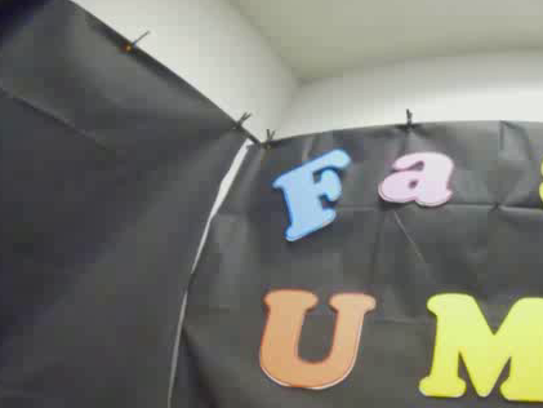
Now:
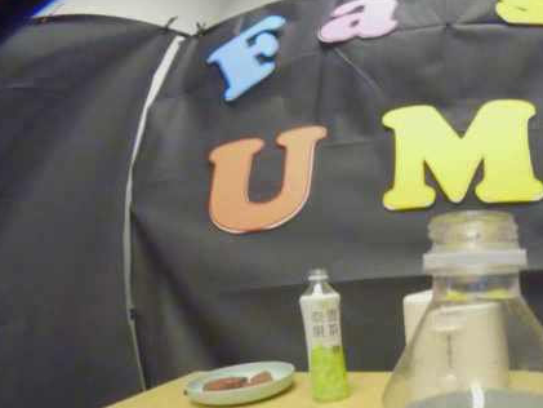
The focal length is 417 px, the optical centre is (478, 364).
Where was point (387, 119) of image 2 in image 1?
[431, 303]
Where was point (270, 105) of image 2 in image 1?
[327, 258]
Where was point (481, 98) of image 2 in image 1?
[516, 293]
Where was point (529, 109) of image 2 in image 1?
out of view
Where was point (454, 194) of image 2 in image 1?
[482, 389]
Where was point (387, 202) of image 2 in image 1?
[423, 387]
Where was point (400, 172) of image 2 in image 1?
[437, 360]
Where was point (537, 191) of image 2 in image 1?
out of view
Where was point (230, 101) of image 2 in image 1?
[290, 241]
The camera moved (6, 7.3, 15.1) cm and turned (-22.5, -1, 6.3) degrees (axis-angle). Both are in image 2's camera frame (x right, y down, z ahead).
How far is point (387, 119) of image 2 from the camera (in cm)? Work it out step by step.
In image 1: (431, 303)
Lens distortion: too large to triangulate
Depth ≈ 70.4 cm
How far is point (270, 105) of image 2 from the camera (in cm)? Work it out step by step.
In image 1: (327, 258)
Lens distortion: too large to triangulate
Depth ≈ 70.3 cm
